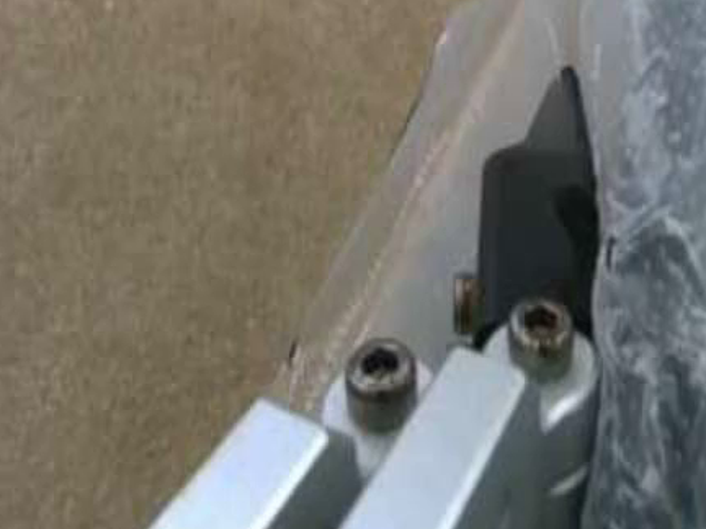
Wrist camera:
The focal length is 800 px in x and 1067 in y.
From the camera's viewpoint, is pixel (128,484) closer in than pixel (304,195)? Yes.
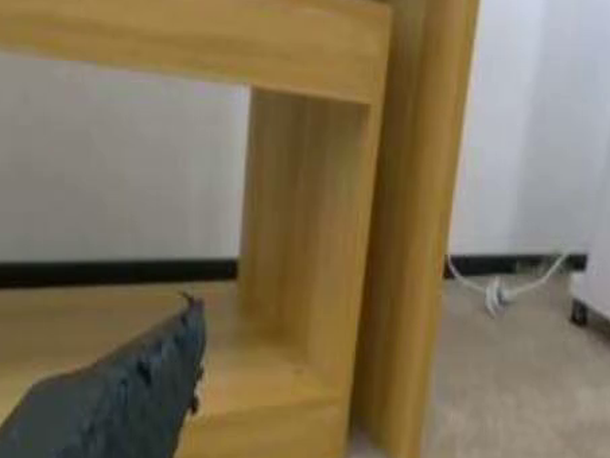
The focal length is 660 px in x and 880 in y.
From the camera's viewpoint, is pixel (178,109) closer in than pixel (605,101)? Yes.
